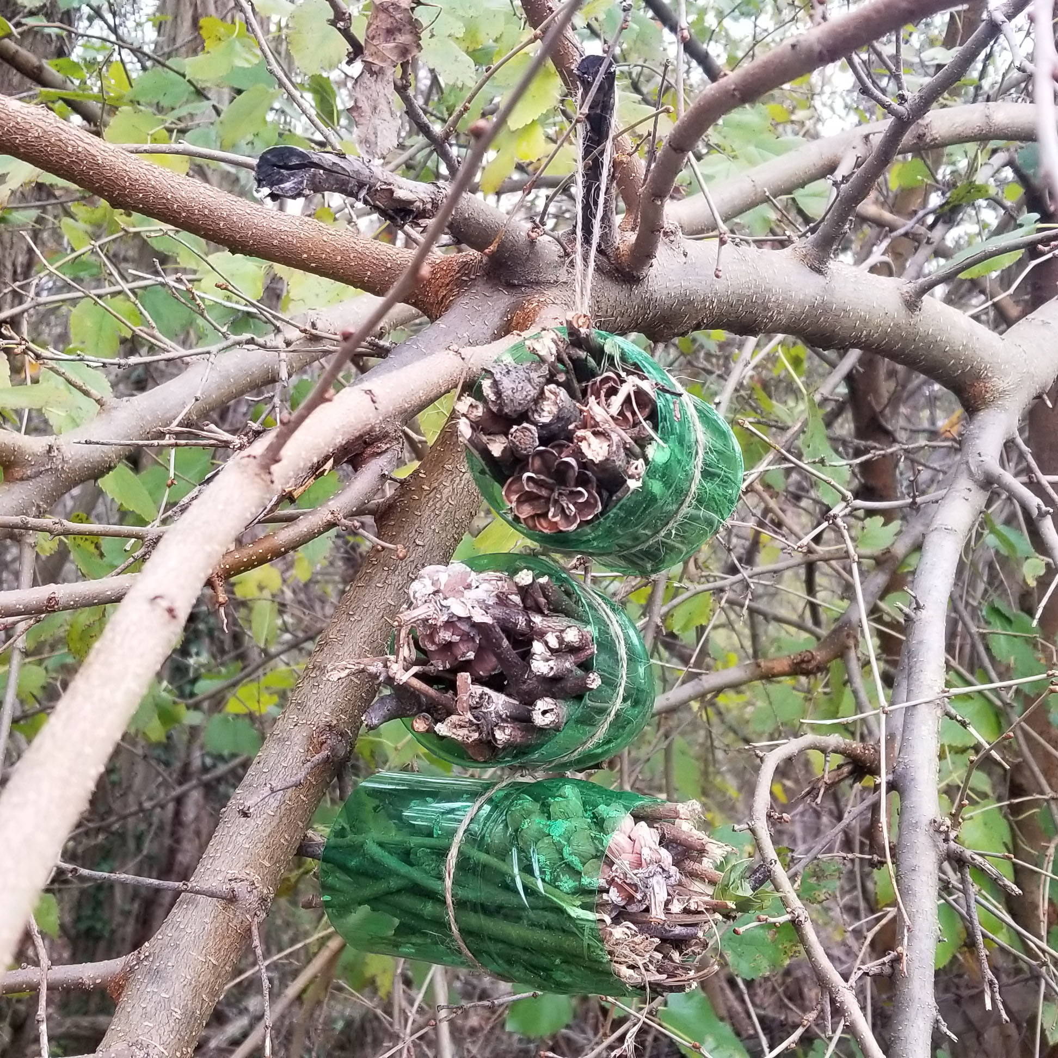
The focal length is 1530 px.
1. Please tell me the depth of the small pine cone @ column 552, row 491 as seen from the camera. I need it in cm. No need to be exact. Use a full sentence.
The camera sees the small pine cone @ column 552, row 491 at a depth of 75 cm.
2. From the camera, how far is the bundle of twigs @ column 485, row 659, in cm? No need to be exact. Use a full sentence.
The distance from the camera to the bundle of twigs @ column 485, row 659 is 77 cm.
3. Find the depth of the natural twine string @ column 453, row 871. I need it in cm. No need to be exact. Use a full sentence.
The natural twine string @ column 453, row 871 lies at roughly 81 cm from the camera.
